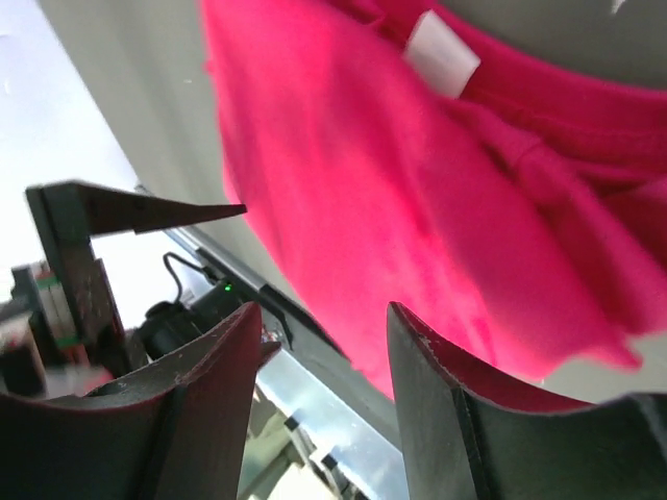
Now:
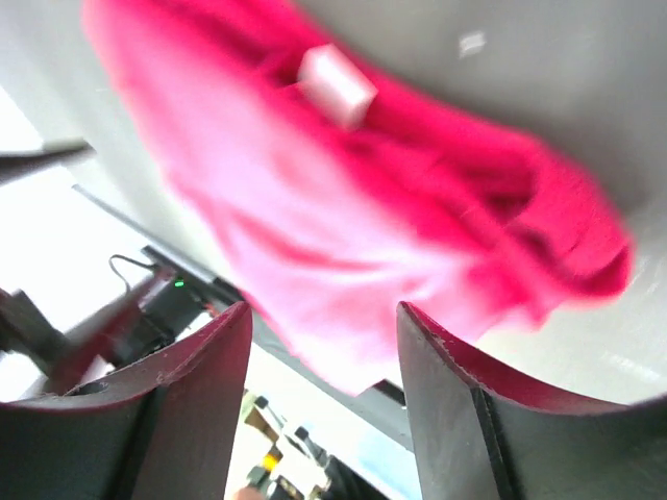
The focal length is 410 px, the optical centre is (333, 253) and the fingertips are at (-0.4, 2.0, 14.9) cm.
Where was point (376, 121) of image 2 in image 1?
[479, 95]
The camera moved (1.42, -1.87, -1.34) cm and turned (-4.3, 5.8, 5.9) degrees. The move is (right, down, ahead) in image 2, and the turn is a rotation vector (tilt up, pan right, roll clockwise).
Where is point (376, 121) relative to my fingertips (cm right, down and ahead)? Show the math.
In image 1: (479, 95)
Lens distortion: small
Corrected for the turn = (479, 95) rotated by (4.3, -5.8, -5.9) degrees = (419, 51)
Disparity in y = 51 − 121 = -70 px
Pixels from centre = 51 − 253 = -202 px
Depth = (focal length × move down − pixels from centre × move ahead) / disparity = (410 × (-1.87) − (-202) × (-1.34)) / (-70) = (-766.7 − 270.68) / (-70) = -1037.38 / (-70) = 14.8 cm
Right of the camera = (x − centre x) × depth / focal length = (376 − 333) × 14.8 / 410 = 1.6 cm
Down from the camera = (y − centre y) × depth / focal length = (121 − 253) × 14.8 / 410 = -4.8 cm
From the fingertips = (right, down, depth) − fingertips = (1.6, -4.8, 14.8) − (-0.4, 2.0, 14.9) = (2.0, -6.8, -0.1) cm
Between the fingers? no
